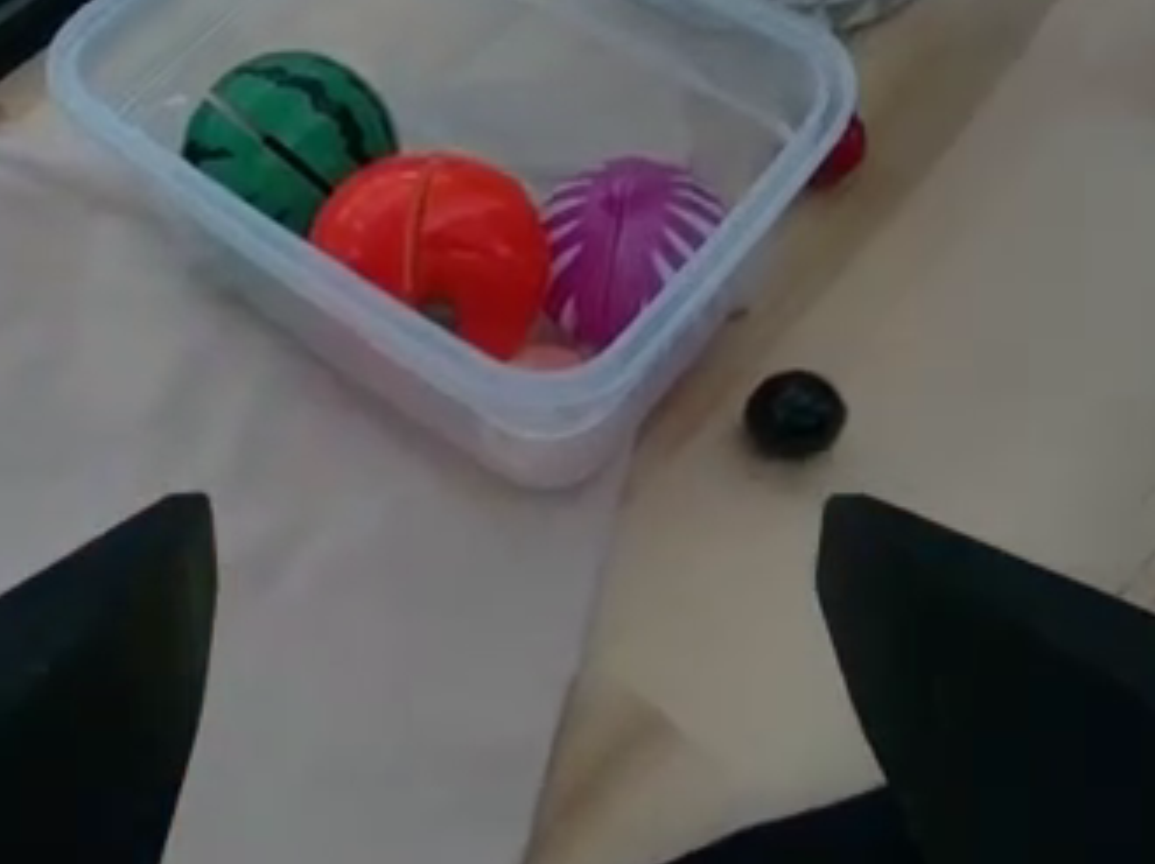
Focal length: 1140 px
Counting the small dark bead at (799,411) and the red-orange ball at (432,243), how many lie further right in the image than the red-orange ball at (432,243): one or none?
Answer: one
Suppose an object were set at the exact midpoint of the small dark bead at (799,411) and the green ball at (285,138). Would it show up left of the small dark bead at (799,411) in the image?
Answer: yes
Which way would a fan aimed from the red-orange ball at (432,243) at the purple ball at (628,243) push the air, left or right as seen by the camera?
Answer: right
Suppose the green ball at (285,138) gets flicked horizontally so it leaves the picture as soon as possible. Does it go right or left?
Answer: left
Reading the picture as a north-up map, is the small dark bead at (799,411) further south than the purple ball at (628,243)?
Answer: yes
